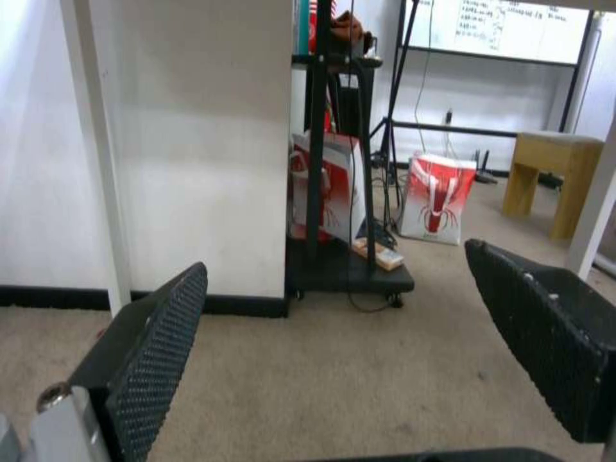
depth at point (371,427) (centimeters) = 65
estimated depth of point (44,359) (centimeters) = 74
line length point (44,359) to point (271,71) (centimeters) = 75
